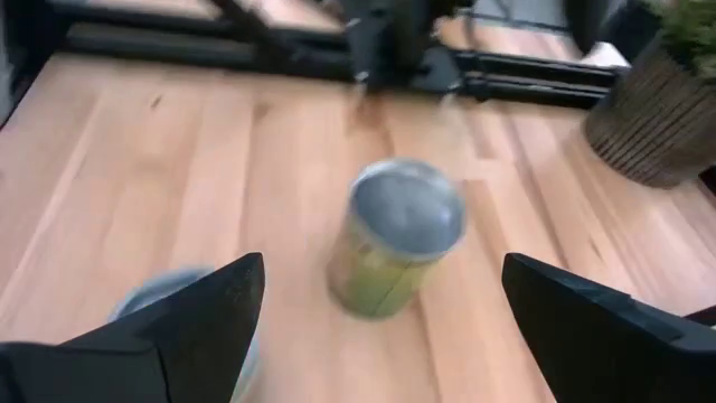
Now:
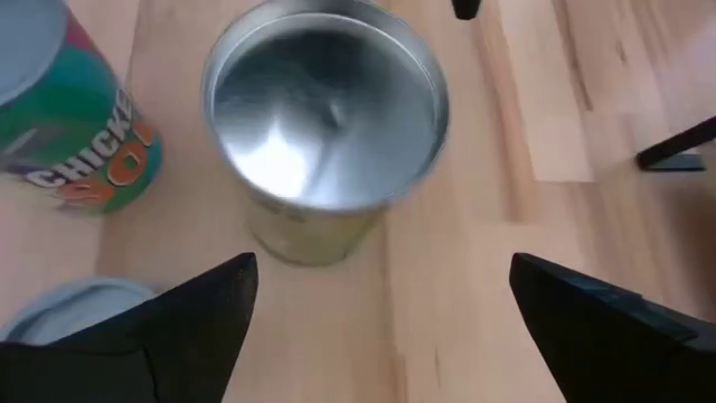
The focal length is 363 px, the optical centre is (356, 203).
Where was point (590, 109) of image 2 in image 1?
hidden
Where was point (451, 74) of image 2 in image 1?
[474, 279]
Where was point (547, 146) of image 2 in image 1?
hidden
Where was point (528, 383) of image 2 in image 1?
out of view
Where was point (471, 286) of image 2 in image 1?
out of view
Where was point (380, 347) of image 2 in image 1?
out of view
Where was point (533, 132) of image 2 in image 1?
hidden
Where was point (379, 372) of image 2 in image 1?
out of view
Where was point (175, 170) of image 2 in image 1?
[272, 386]
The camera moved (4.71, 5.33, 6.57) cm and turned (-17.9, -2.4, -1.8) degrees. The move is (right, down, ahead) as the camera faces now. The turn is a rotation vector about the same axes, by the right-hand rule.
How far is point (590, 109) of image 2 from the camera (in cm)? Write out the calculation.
In image 1: hidden, so can't triangulate
Estimated depth ~ 23.7 cm
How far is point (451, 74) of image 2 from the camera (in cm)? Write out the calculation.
In image 1: (474, 279)
Lens distortion: small
Without the rotation = (474, 279) rotated by (17.9, 2.4, 1.8) degrees = (488, 169)
Parallax in y = 169 - 74 = 95 px
Pixels from centre = 169 - 203 = -34 px
Depth = (focal length * move down - pixels from centre * move ahead) / parallax = (363 * 5.33 - (-34) * 6.57) / 95 = (1934.79 - (-223.38)) / 95 = 2158.17 / 95 = 22.7 cm
